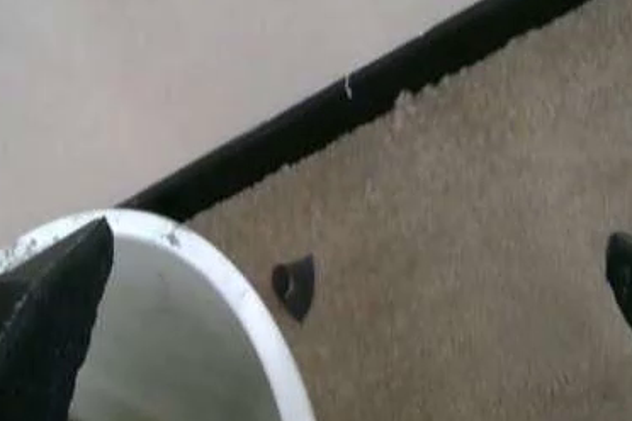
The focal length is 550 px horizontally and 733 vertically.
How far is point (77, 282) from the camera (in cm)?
9.8
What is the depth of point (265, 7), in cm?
46.2
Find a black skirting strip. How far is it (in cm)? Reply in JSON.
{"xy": [525, 14], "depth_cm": 51.2}
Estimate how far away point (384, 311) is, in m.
0.481
